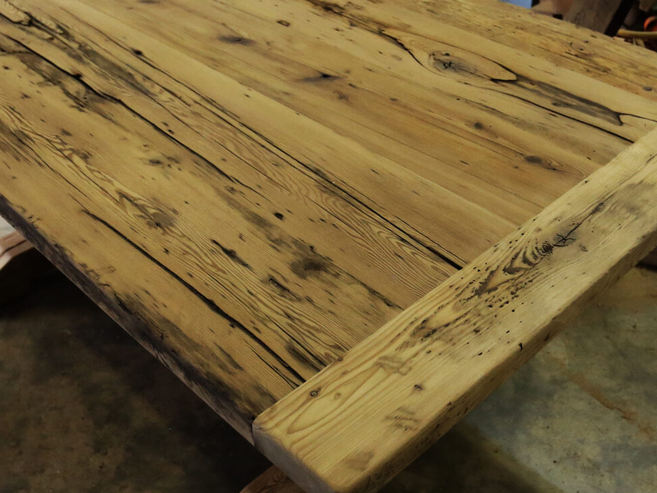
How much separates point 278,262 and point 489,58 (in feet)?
2.41

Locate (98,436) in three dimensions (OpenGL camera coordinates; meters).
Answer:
(-0.58, -0.48, -2.08)

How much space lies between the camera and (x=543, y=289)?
110 cm

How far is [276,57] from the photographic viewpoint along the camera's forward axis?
1662mm

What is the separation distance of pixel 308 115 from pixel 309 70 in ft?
0.57

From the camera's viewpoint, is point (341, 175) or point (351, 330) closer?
point (351, 330)

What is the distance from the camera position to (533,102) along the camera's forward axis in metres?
1.50

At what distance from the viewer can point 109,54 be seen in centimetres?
169

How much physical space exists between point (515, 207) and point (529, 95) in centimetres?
36

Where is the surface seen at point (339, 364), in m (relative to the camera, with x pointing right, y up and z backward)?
(0.01, -0.14, -1.01)

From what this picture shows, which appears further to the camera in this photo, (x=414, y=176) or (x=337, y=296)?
(x=414, y=176)

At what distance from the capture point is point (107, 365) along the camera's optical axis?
7.49ft

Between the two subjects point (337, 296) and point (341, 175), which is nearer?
point (337, 296)

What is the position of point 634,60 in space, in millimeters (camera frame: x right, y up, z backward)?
(606, 369, -1644)

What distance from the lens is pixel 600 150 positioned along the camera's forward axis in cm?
138

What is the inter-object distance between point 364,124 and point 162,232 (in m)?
0.43

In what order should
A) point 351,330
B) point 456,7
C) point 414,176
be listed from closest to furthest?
point 351,330 < point 414,176 < point 456,7

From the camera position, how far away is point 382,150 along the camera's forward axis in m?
1.38

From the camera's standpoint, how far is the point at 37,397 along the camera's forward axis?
7.16 feet

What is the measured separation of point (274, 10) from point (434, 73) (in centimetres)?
46

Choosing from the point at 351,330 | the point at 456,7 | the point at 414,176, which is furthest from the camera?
the point at 456,7

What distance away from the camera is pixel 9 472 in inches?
78.6

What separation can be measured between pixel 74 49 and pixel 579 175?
1.05 m
